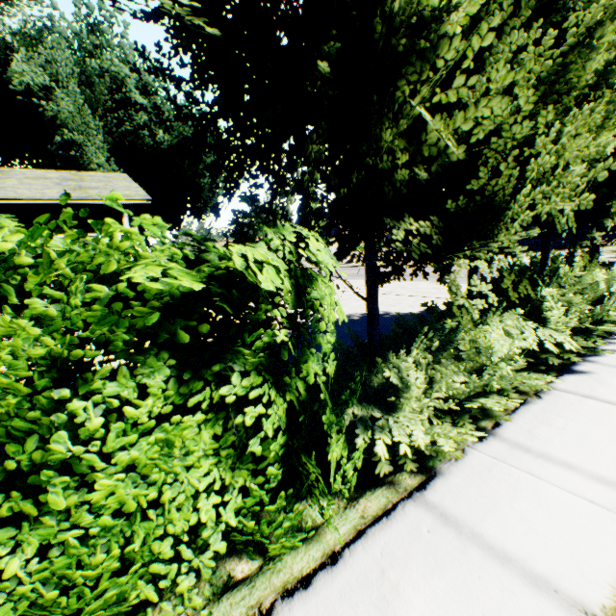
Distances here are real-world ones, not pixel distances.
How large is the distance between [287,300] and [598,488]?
279 cm

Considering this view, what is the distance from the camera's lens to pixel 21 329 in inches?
47.9

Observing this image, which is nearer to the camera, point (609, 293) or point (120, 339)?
point (120, 339)

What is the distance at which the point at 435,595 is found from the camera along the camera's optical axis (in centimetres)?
176

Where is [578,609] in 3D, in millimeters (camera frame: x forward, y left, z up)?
(1629, -1433, -1596)

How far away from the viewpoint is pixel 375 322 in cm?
320

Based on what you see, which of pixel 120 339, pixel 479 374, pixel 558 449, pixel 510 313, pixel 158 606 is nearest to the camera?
pixel 120 339

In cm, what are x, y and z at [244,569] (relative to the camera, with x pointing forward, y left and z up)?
(212, 43, -180)

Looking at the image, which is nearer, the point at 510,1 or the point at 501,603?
the point at 501,603

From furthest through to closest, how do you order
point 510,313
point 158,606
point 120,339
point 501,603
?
point 510,313 > point 158,606 > point 501,603 > point 120,339

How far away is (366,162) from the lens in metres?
2.30

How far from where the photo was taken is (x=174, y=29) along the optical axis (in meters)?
1.81

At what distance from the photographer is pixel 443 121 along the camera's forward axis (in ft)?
8.41

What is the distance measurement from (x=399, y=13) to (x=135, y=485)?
3.61m

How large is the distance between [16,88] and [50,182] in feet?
49.1

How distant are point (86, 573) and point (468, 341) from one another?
12.9 ft

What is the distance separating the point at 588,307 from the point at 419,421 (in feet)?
13.6

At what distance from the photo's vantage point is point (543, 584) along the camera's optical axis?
5.77 ft

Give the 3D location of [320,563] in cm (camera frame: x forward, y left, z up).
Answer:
(201, -8, -167)

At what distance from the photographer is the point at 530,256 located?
6223 millimetres

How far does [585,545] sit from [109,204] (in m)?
3.31

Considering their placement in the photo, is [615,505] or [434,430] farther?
[434,430]

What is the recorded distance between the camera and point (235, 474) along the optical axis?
5.95ft
